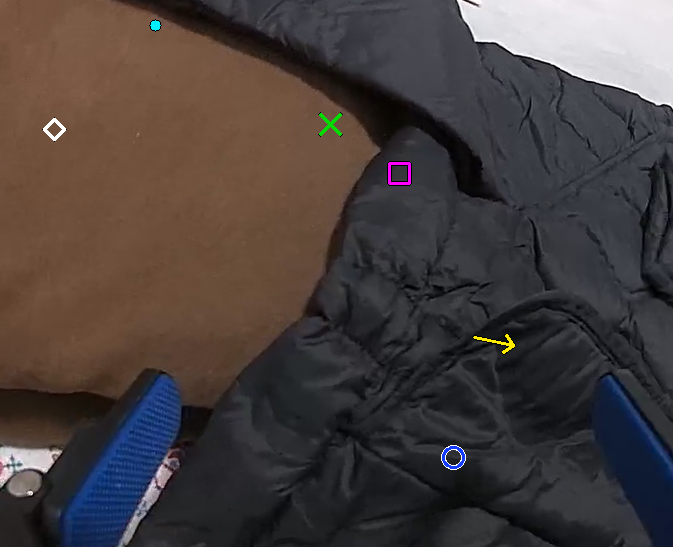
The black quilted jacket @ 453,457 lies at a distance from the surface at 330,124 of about 12.6 cm.
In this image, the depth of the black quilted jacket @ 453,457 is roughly 14.9 cm.
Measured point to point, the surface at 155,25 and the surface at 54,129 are 6.7 cm apart.
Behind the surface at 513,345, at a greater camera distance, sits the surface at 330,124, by 3.0 cm.
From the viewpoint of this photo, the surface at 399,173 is 17.4 cm away.
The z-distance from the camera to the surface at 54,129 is 15.3 cm.
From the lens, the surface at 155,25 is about 18.5 cm away.
